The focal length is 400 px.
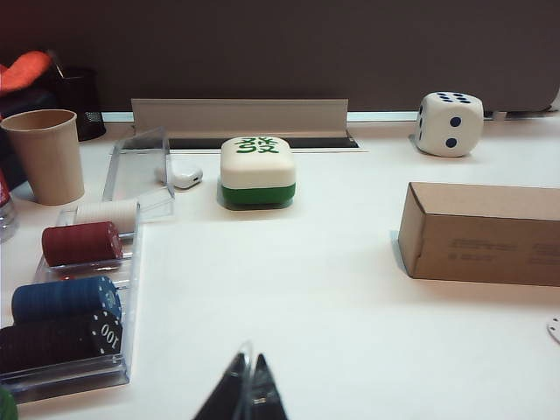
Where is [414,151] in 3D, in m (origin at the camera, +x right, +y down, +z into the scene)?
(0.200, -0.094, 0.628)

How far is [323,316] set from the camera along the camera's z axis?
12.39 inches

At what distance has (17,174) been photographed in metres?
0.473

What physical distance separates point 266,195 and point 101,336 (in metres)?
0.240

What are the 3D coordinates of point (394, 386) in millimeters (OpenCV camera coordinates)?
(70, 115, 262)

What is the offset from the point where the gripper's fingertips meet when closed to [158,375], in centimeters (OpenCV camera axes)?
(-7.6, 7.1, 17.0)

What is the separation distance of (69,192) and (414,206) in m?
0.380

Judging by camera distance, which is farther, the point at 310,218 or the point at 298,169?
the point at 298,169

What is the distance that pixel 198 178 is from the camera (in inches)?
20.09

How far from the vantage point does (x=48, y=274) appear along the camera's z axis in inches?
13.52

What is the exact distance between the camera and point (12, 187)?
47.3cm

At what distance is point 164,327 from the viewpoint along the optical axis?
30.2 centimetres

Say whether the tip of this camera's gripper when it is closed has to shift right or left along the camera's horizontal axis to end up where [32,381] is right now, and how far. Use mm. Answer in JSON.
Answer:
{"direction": "left", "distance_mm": 142}

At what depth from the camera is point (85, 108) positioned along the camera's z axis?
0.636 meters

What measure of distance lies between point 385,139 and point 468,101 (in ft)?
0.451

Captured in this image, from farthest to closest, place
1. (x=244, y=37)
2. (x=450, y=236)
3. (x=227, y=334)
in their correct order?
(x=244, y=37), (x=450, y=236), (x=227, y=334)

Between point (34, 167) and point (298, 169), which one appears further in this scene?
point (298, 169)

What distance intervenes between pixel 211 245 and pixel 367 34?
472 millimetres

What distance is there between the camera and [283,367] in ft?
0.895

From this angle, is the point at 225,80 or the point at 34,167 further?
the point at 225,80

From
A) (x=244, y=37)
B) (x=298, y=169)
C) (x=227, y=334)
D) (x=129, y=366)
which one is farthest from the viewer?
(x=244, y=37)

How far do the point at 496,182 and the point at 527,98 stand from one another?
1.085ft

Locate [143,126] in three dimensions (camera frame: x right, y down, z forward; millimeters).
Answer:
(-243, -143, 675)

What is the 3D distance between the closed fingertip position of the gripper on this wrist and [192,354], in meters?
0.204

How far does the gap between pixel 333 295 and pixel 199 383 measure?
0.425ft

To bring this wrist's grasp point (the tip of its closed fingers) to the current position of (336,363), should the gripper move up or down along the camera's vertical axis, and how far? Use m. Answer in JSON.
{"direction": "down", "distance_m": 0.068}

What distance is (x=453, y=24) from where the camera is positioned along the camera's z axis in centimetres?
66.7
